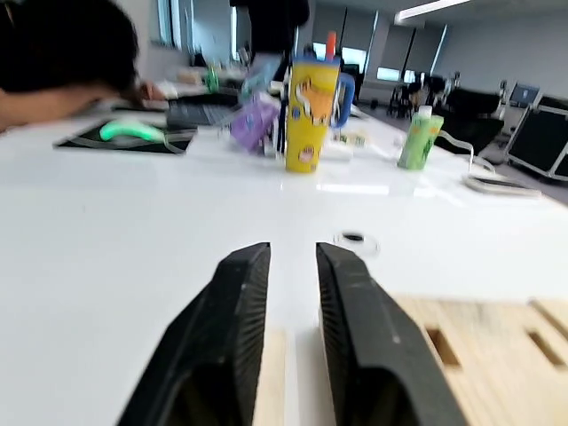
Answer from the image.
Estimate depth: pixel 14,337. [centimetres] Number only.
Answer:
17.9
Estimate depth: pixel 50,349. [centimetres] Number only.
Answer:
17.6
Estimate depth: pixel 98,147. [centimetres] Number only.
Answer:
52.7
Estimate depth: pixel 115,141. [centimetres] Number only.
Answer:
56.6
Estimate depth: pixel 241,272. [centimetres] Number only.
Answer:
7.3
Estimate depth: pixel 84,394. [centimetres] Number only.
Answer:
15.7
